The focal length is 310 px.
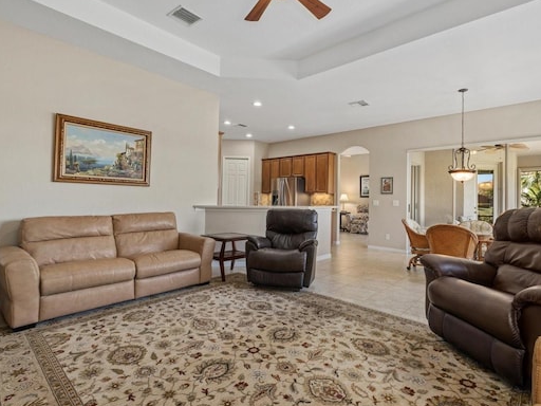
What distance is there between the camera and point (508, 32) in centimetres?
294

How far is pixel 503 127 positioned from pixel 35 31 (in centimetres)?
694

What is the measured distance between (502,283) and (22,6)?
485cm

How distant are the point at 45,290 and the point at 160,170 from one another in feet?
7.18

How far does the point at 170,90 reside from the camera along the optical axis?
456cm

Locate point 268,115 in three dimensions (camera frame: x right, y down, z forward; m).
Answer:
(-0.02, -1.80, 6.26)

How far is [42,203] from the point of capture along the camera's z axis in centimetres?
347

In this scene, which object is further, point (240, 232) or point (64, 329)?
point (240, 232)

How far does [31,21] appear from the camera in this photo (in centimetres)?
314

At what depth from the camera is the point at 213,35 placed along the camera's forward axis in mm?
3680

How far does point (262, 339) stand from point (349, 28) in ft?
11.1

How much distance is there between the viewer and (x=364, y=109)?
568 cm

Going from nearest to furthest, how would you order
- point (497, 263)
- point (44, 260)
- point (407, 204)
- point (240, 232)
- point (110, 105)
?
point (497, 263) → point (44, 260) → point (110, 105) → point (240, 232) → point (407, 204)

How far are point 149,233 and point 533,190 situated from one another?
10134 millimetres

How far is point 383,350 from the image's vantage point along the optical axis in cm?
228

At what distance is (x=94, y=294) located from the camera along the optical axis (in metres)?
2.99

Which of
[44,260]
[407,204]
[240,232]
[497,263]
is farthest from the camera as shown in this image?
[407,204]

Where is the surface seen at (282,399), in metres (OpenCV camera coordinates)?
(0.07, 1.10, 1.74)

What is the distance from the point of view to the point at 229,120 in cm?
671

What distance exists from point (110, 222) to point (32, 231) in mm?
740

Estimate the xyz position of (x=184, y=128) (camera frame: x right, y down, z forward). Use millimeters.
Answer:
(-1322, -1155, 4759)

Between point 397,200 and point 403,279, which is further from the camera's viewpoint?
point 397,200
